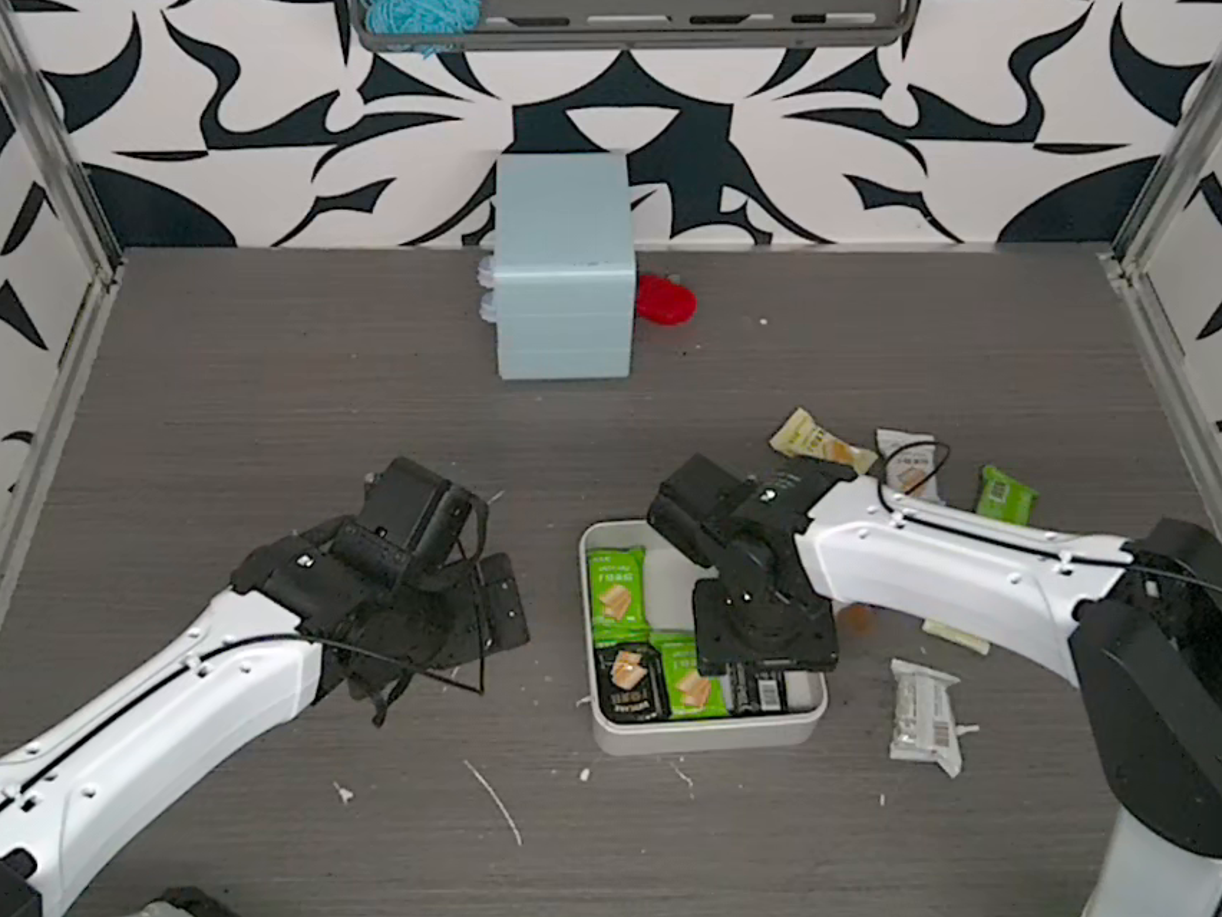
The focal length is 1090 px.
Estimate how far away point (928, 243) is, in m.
1.252
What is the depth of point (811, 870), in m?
0.819
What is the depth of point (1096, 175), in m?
1.188
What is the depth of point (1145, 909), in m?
0.591
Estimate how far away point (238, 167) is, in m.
1.169
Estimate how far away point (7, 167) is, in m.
1.082
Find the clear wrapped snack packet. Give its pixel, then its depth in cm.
(927, 731), 87.1 cm
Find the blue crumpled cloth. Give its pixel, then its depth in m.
(429, 7), 0.924 m
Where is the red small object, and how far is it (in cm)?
(661, 302), 117.5 cm
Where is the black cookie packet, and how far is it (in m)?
(630, 692), 0.873 m
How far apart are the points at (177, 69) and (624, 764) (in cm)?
77.9
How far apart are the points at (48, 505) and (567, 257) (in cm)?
54.3
